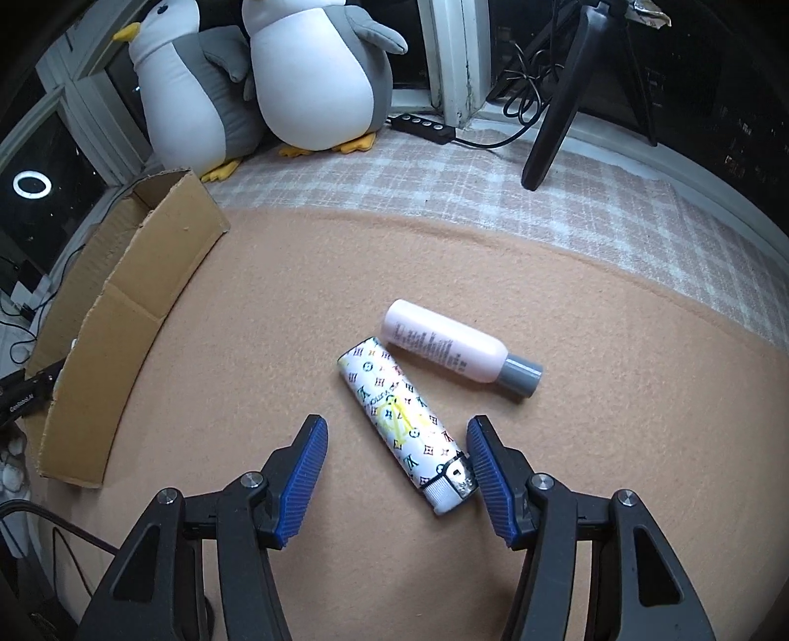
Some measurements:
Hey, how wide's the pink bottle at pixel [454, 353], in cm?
Approximately 2.0 cm

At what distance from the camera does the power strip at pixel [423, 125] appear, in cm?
Approximately 22.9 cm

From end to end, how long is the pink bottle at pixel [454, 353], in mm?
Approximately 71 mm

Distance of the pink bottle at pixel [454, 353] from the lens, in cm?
Approximately 12.3 cm

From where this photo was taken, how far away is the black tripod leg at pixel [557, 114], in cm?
Approximately 13.7 cm

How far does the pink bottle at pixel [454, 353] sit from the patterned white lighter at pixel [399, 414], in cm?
Approximately 3.3 cm

